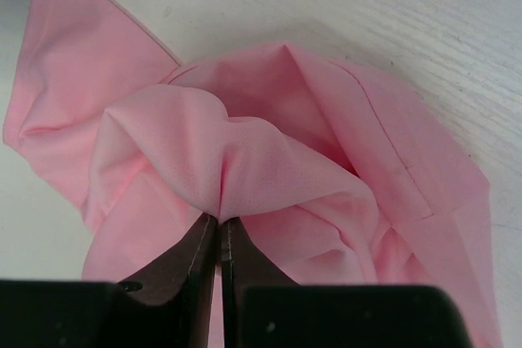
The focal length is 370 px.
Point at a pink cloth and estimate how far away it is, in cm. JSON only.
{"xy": [344, 181], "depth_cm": 18.4}
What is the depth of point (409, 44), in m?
0.204
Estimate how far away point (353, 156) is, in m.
0.217
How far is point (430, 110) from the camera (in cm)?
20.9
